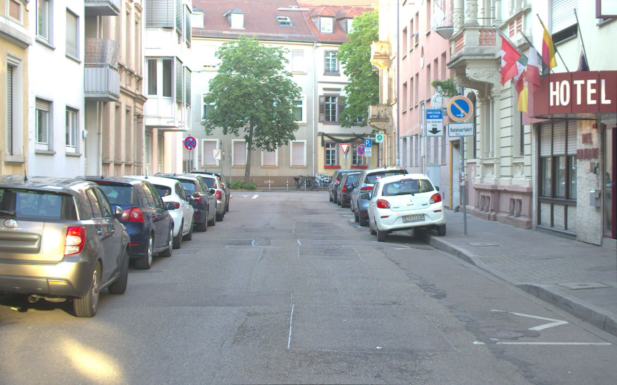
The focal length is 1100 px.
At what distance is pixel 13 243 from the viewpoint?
11.4 metres

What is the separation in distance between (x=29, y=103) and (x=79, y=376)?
17.4 metres

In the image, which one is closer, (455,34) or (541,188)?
(541,188)

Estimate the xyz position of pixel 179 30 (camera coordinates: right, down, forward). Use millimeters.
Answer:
(-5375, -6640, 46656)

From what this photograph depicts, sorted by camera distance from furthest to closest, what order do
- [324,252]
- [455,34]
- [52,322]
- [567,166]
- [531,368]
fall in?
[455,34]
[567,166]
[324,252]
[52,322]
[531,368]

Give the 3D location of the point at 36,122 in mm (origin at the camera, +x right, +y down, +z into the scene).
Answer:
(-6248, -1534, 25471)

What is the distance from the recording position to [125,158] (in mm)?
38143

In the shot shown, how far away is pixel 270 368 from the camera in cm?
868

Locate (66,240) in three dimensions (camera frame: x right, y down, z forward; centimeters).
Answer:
(-248, 53, 1136)

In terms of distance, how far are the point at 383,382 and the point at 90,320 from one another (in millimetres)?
4492

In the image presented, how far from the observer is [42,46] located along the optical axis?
1030 inches

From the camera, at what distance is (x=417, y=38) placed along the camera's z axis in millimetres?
56057

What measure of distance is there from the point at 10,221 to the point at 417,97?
43004 mm

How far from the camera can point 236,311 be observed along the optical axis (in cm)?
1238

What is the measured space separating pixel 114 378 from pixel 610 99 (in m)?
12.4

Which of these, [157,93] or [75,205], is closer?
[75,205]

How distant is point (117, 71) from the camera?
32810mm

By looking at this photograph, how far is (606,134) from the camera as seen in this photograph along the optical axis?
69.3ft

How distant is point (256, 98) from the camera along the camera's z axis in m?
79.4

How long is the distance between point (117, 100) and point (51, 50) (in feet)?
32.3

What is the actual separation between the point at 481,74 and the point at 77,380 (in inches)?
932

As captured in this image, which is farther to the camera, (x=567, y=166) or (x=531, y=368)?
(x=567, y=166)

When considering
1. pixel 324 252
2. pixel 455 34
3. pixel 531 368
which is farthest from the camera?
pixel 455 34
